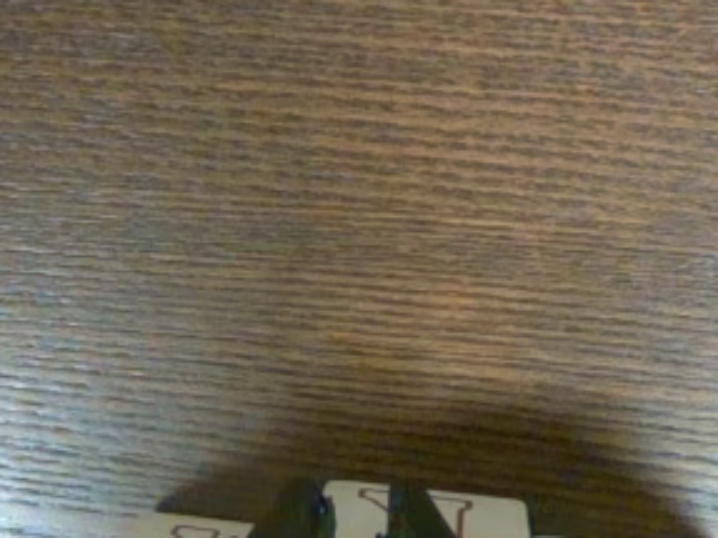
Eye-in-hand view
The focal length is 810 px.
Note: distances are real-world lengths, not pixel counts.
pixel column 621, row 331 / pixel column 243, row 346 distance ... 58 millimeters.
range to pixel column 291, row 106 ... 124 millimeters.
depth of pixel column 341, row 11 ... 121 millimeters.
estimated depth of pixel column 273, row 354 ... 130 millimeters.
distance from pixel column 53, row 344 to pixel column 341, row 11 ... 72 millimeters.
